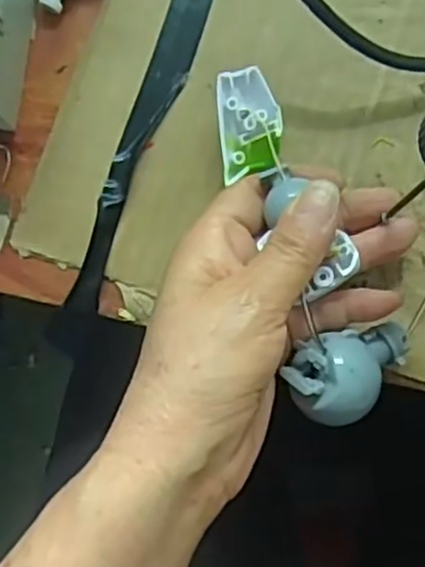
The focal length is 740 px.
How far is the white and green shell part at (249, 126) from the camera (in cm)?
30.0
